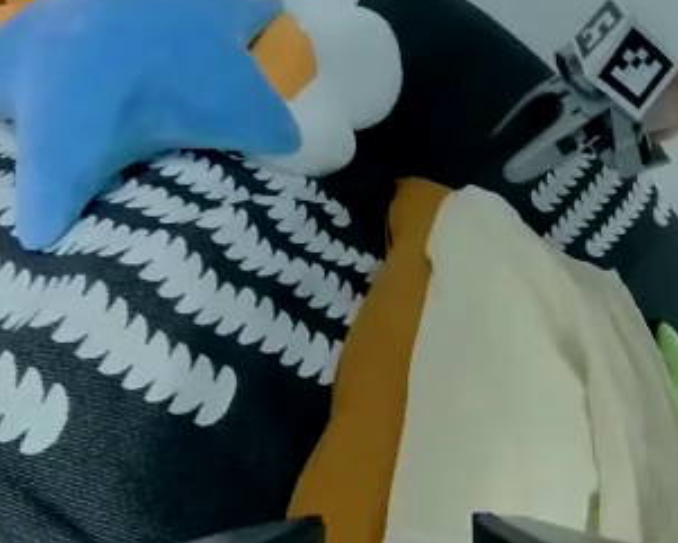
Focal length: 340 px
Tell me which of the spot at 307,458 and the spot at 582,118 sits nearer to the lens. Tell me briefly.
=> The spot at 307,458, by the look of it.
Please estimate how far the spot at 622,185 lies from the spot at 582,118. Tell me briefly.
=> roughly 30 centimetres
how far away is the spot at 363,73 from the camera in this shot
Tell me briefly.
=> Maybe 42 centimetres.
